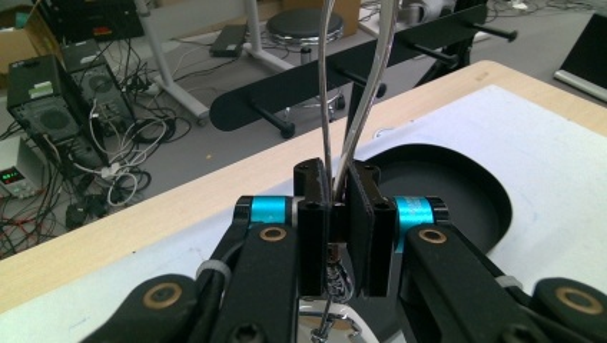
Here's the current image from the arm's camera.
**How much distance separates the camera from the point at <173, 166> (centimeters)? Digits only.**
135.7

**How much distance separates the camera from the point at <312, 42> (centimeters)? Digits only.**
118.0

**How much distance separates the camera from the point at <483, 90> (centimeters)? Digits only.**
51.7

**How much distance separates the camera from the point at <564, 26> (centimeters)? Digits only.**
230.2

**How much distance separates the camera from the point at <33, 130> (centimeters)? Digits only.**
113.7

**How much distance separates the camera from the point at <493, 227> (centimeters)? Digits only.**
32.9

